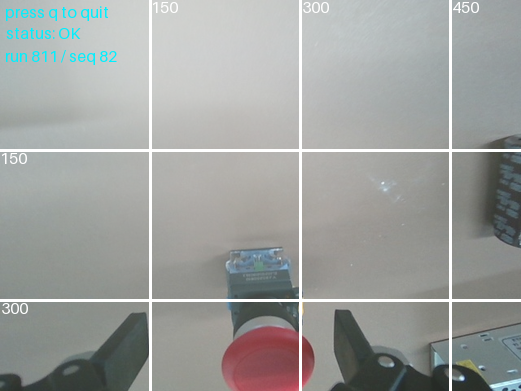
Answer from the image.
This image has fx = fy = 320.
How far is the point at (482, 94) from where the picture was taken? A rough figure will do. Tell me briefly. The point at (482, 94) is at a depth of 17 cm.
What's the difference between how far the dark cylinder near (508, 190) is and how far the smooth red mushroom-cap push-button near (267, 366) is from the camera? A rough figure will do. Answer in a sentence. The dark cylinder near (508, 190) sits deeper in the scene than the smooth red mushroom-cap push-button near (267, 366), by 5 cm.
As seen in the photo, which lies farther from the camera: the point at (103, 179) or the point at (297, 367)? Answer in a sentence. Seen from the camera, of the point at (103, 179) and the point at (297, 367) the further one is the point at (103, 179).
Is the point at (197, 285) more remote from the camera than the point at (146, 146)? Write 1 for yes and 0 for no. 1
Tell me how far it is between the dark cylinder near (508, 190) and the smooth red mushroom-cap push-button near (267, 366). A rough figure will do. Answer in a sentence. The distance of the dark cylinder near (508, 190) from the smooth red mushroom-cap push-button near (267, 366) is about 17 cm.
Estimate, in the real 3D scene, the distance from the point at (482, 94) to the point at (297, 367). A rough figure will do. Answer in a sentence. The point at (482, 94) and the point at (297, 367) are 17 cm apart.
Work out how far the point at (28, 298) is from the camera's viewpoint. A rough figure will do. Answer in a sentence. The photo places the point at (28, 298) at a depth of 19 cm.
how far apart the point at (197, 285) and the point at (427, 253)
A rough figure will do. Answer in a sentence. The estimated distance from the point at (427, 253) to the point at (197, 285) is 15 cm.
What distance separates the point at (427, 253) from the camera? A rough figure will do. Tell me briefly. The depth of the point at (427, 253) is 20 cm.
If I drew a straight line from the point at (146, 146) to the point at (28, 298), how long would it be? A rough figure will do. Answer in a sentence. Between the point at (146, 146) and the point at (28, 298), the distance is 12 cm.
